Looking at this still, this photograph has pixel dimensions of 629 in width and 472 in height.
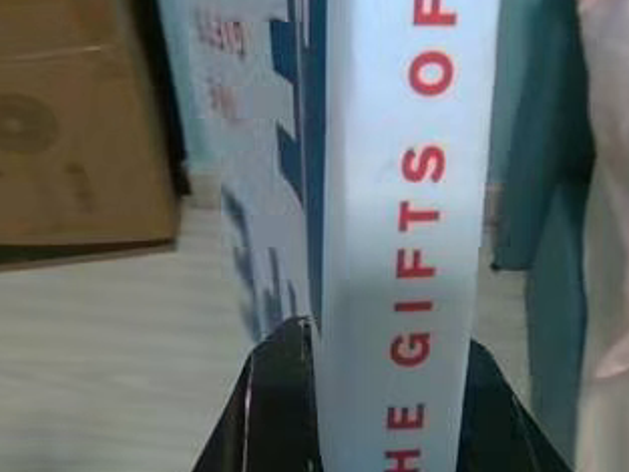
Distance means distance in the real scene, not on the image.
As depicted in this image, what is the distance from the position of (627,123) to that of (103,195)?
1.952 ft

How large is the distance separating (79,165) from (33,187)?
0.207ft

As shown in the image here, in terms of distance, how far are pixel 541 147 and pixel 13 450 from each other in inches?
24.98

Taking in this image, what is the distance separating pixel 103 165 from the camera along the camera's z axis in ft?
2.971

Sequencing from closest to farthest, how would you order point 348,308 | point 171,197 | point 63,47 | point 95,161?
point 348,308 < point 63,47 < point 95,161 < point 171,197

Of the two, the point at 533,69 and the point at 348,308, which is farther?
the point at 533,69

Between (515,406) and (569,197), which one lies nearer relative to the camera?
(515,406)

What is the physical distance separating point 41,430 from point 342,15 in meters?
0.899

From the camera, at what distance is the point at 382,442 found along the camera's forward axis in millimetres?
67

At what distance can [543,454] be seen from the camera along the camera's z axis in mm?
75

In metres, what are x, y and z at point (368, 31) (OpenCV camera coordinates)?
(0.004, -0.015, 0.061)

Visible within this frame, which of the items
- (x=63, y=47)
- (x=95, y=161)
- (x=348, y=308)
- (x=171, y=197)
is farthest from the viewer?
(x=171, y=197)

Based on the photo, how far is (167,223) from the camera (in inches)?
39.54

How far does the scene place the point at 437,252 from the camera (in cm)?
6.4

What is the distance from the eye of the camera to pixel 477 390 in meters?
0.081

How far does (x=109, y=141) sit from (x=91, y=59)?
0.105 m

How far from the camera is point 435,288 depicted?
0.213 feet

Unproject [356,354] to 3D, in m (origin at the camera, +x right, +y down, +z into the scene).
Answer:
(0.003, 0.009, 0.065)

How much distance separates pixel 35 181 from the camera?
909mm

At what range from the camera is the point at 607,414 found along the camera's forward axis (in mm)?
582

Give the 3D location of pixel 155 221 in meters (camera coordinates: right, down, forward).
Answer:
(-0.194, -0.016, 0.996)
